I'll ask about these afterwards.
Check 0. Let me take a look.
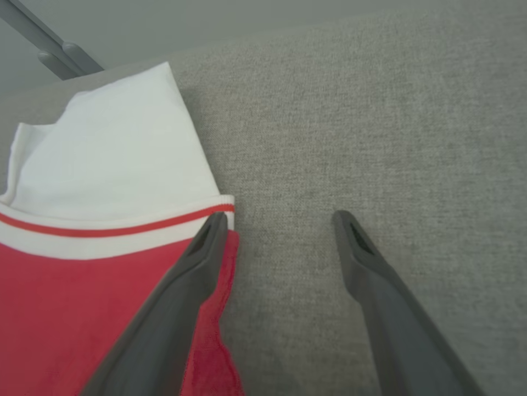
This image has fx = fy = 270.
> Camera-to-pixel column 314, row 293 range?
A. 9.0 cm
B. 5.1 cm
A.
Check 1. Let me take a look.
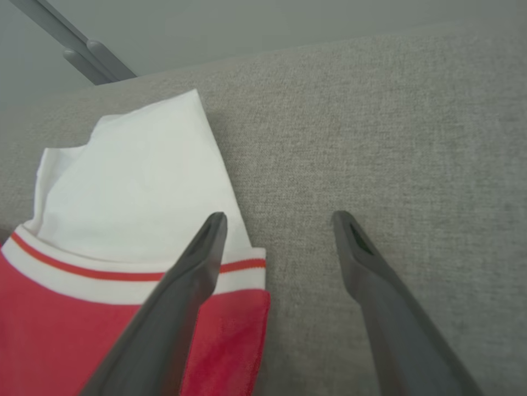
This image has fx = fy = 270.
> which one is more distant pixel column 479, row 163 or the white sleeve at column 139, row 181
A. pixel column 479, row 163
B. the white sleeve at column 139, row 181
B.
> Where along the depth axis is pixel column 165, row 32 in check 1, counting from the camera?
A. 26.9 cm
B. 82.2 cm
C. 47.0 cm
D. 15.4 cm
C.
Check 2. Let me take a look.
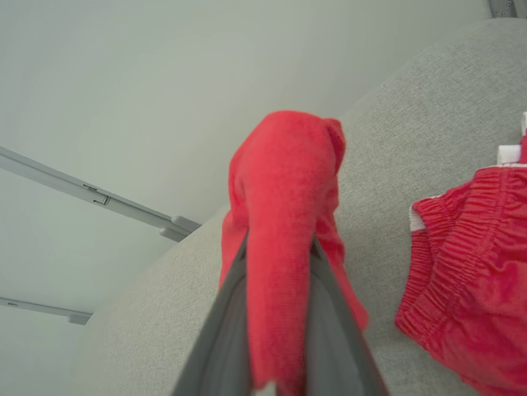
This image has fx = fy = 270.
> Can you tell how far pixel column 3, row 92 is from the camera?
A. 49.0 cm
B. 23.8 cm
A.
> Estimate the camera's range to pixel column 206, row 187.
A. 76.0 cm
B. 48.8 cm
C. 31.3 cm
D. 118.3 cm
A.
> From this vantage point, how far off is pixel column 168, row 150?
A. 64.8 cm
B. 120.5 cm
A.
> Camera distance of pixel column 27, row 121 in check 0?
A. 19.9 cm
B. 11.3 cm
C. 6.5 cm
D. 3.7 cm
A.
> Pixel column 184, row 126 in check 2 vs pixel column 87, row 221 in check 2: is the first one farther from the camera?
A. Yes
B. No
B.
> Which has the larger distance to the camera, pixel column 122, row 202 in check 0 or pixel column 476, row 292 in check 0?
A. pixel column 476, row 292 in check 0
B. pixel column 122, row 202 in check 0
B.
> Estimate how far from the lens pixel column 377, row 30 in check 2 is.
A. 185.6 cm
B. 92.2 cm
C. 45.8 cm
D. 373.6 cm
C.
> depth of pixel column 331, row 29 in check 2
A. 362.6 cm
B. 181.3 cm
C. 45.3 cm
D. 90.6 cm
C.
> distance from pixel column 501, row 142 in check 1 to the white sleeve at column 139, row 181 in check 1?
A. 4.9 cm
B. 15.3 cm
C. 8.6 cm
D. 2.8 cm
B.
